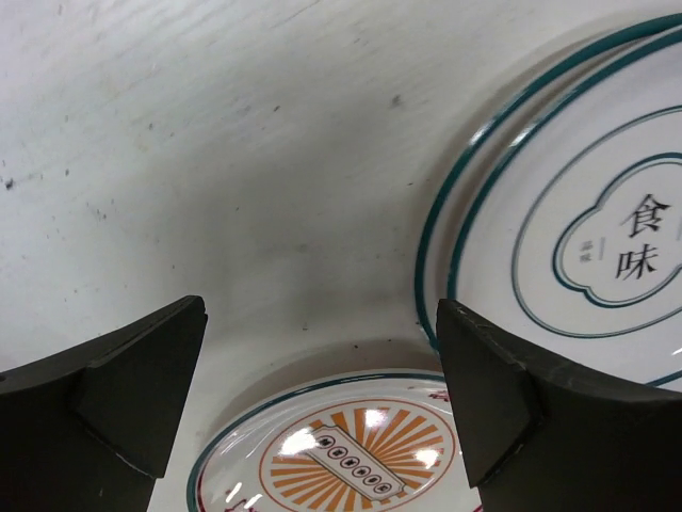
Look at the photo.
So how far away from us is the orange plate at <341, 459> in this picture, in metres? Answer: 0.25
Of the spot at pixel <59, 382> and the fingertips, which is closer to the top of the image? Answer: The fingertips.
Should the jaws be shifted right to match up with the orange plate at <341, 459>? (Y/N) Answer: Y.
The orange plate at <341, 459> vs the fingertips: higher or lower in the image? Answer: Lower.
